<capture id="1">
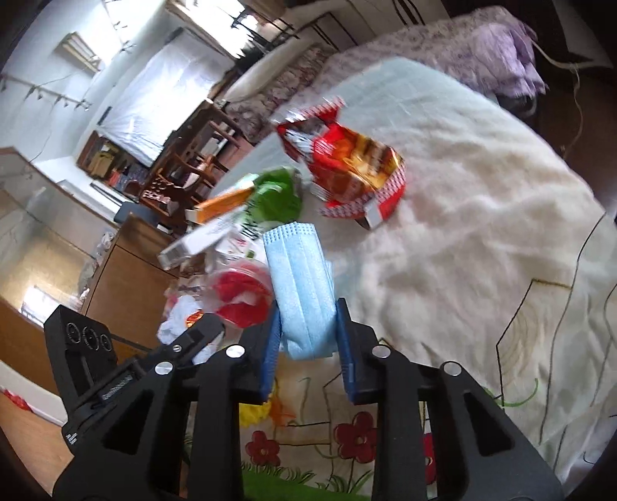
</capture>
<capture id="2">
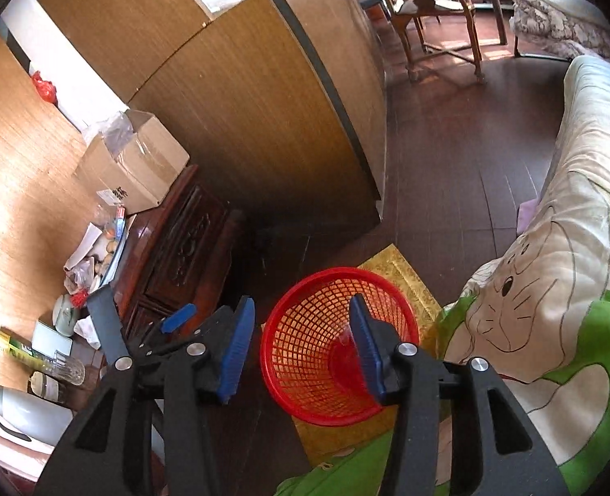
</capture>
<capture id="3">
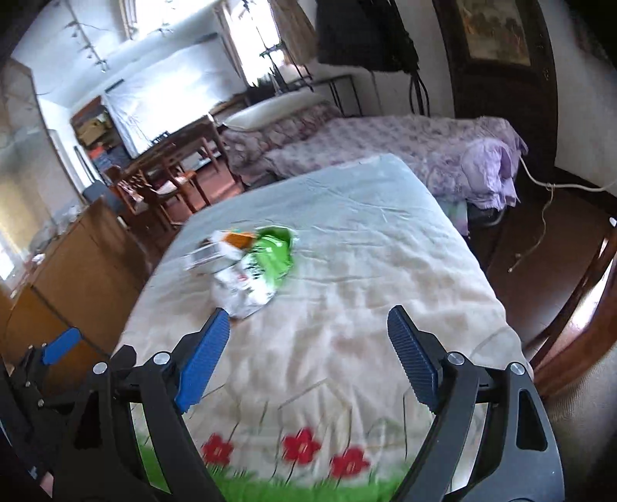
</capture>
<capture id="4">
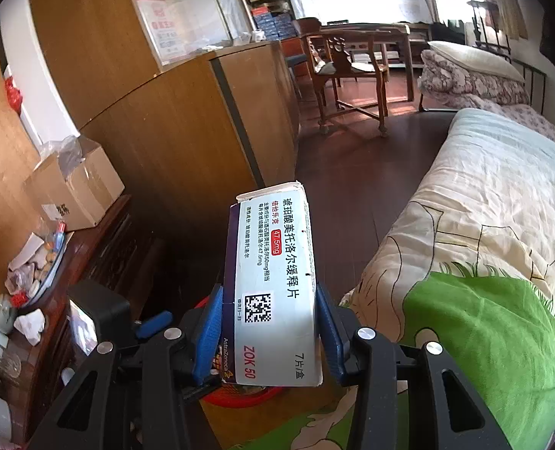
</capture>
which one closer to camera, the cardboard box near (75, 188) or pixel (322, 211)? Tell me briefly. the cardboard box near (75, 188)
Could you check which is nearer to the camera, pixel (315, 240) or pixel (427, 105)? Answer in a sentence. That's pixel (315, 240).
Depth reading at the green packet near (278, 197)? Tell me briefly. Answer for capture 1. 203 mm from the camera.
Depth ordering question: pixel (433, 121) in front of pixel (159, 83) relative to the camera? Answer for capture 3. yes
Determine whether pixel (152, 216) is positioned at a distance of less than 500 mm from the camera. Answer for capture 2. no
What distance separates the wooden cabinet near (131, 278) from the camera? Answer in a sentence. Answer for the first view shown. The wooden cabinet near (131, 278) sits about 837 mm away.
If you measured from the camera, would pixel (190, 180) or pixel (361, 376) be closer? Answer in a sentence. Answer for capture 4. That's pixel (361, 376).
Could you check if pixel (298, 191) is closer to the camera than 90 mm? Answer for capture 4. no
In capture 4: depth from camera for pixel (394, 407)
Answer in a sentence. I'd say 41 mm.
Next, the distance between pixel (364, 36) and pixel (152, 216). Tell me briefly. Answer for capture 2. Just about 1097 mm.
